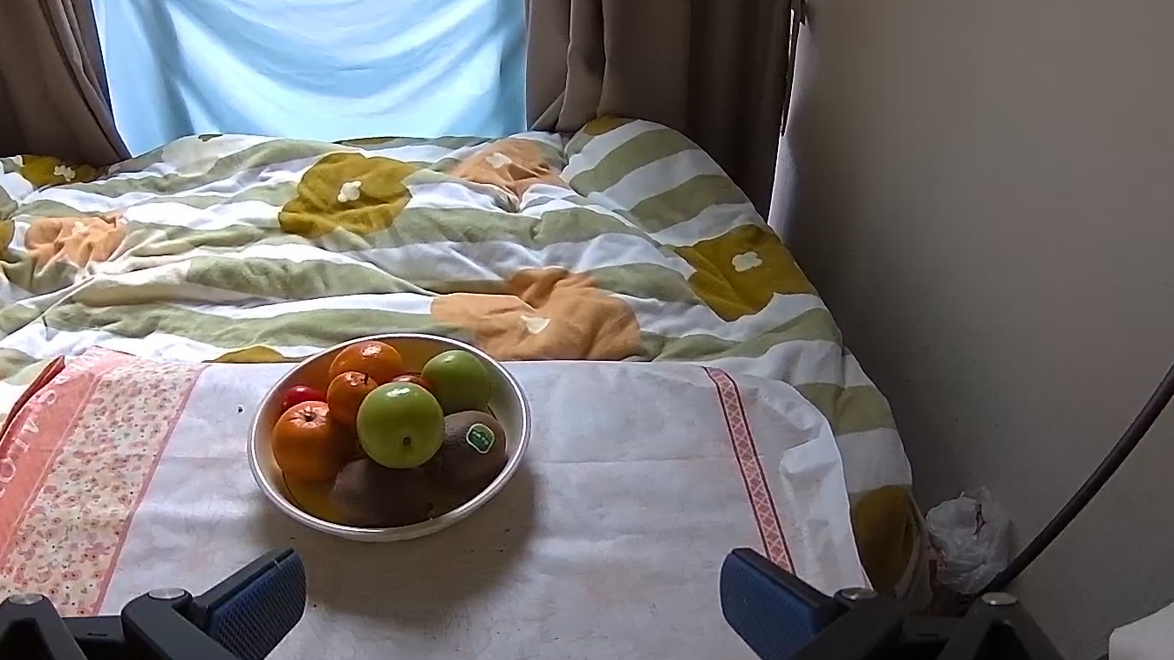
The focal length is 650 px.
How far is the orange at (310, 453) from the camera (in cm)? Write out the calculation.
Real size: about 5.8 cm
Endpoints: (287, 409), (327, 483)
Size in pixels = sqrt((327 - 287)^2 + (483 - 409)^2) = 84 px
Distance = focal length * real size / size in pixels = 650 * 5.8 / 84 = 44.9 cm
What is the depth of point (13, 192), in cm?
111.8
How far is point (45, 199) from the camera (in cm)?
113.6
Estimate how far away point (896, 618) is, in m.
0.076
